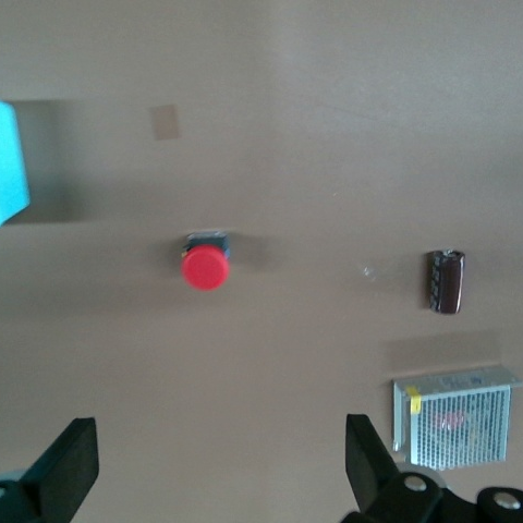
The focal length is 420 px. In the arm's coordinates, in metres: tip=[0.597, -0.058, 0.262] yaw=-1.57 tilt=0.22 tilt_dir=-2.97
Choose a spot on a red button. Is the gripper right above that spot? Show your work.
Red button: at (205, 264)
Where the gripper would land: (228, 269)
Gap right in the picture: about -0.019 m
Gap up in the picture: about 0.006 m
Picture right, in the arm's axes = (cos(yaw), sin(yaw)) = (cos(-1.57), sin(-1.57)) = (0.001, -1.000)
Picture up, in the arm's axes = (-sin(yaw), cos(yaw)) = (1.000, 0.001)
Move = gap right * picture right + gap up * picture up = -0.019 * (0.001, -1.000) + 0.006 * (1.000, 0.001) = (0.006, 0.019) m
Target = tip + move = (0.597, -0.058) + (0.006, 0.019) = (0.603, -0.039) m
Length of the move = sqrt(0.006^2 + 0.019^2) = 0.01992 m
Lined up (within 0.02 m)? 0.01992 < 0.02, so yes
